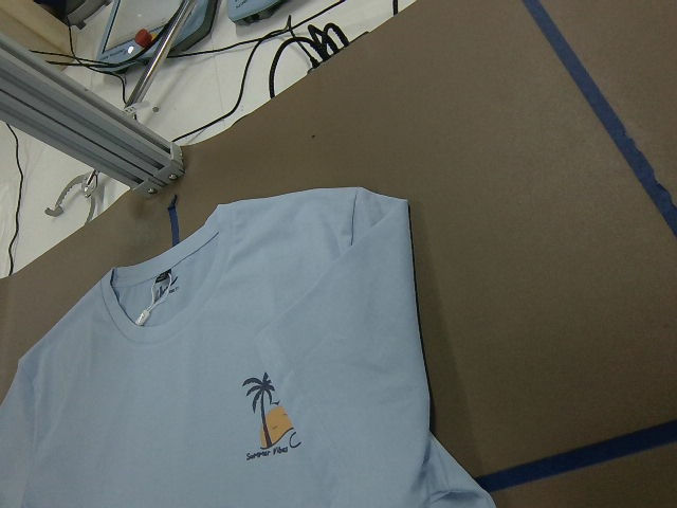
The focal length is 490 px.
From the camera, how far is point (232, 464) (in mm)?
393

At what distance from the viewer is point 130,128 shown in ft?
1.622

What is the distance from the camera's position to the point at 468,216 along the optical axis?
0.362 meters

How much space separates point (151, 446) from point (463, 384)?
0.959 feet

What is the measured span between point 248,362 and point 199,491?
109mm

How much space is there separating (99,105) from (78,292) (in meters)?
0.237

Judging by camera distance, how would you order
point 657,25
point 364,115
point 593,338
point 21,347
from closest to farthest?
point 593,338 → point 657,25 → point 364,115 → point 21,347

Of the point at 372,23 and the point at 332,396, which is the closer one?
the point at 332,396

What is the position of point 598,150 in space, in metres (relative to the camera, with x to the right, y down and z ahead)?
(0.174, -0.069, 0.330)

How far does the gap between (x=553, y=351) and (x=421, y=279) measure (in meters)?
0.103

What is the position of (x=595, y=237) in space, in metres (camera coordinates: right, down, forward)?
(0.163, -0.009, 0.313)

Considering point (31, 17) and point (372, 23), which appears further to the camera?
point (31, 17)

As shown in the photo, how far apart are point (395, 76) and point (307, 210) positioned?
14.5 centimetres

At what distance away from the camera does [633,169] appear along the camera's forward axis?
315mm

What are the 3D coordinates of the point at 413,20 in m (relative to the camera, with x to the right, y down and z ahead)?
(0.068, -0.216, 0.455)

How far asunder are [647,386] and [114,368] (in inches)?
18.41

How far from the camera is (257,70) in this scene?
2.357 ft

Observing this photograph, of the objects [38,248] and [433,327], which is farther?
[38,248]

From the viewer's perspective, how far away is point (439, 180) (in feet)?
1.264

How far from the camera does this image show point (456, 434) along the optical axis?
315 mm

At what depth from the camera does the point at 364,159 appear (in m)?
0.430

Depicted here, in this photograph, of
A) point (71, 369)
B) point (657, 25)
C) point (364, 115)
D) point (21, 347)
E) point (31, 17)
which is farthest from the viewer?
point (31, 17)

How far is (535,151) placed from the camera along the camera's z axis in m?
0.352
